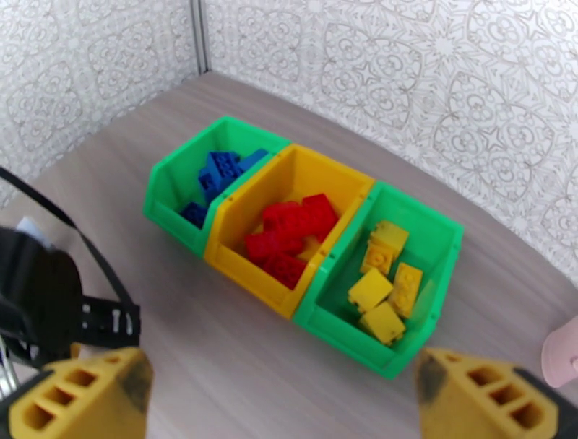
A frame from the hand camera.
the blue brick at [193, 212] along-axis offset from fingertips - 28.9cm
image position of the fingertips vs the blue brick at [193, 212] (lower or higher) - lower
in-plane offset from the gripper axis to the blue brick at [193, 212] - left: 12.4cm, down: 7.9cm
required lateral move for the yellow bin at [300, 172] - right
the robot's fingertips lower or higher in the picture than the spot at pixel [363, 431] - higher
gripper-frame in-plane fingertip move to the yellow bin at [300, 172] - right: 1.5cm, down: 4.1cm
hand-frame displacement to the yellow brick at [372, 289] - right: 8.7cm, down: 11.6cm, forward: 18.0cm
